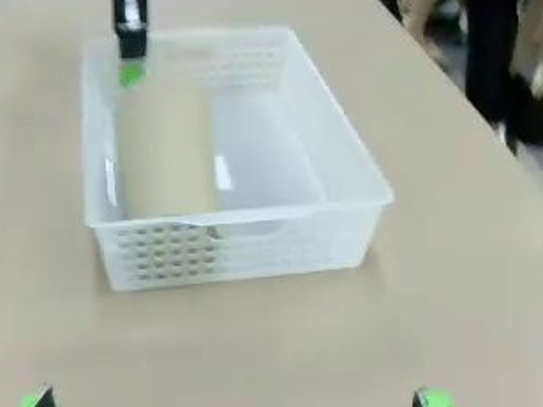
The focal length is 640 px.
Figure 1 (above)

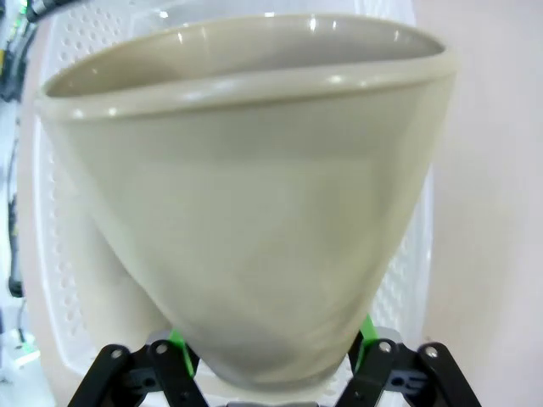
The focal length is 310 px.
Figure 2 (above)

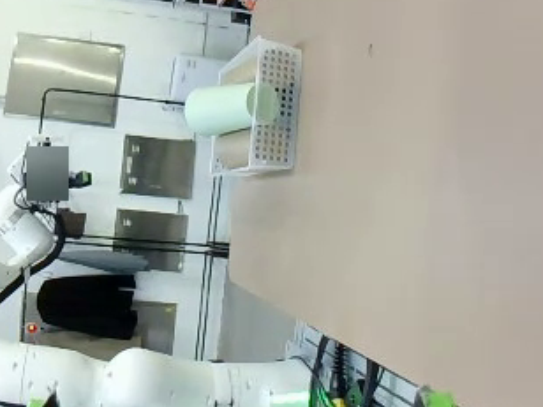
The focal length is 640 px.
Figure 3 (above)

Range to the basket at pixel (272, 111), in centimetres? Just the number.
95.2
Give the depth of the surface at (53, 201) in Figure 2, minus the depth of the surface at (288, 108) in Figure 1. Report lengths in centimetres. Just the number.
-41.7
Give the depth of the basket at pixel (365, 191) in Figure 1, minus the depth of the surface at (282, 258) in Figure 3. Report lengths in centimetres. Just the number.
-50.5
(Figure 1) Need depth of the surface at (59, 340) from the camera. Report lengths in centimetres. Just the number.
41.3
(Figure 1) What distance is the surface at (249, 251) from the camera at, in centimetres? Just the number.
45.4
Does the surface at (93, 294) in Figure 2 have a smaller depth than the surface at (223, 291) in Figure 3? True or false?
true
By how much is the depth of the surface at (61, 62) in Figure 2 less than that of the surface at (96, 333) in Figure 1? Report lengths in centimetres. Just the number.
26.3
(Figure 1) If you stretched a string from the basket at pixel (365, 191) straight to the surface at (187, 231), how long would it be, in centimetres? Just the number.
14.4
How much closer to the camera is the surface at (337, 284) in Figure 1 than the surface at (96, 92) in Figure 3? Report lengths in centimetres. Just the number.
374.7
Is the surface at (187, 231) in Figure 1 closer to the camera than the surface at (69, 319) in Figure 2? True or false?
false
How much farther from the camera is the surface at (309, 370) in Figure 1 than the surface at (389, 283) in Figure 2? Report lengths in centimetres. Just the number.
23.5
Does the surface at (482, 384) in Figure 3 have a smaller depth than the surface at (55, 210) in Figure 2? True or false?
false
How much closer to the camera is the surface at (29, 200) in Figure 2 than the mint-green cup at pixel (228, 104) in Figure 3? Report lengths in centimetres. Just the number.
73.6
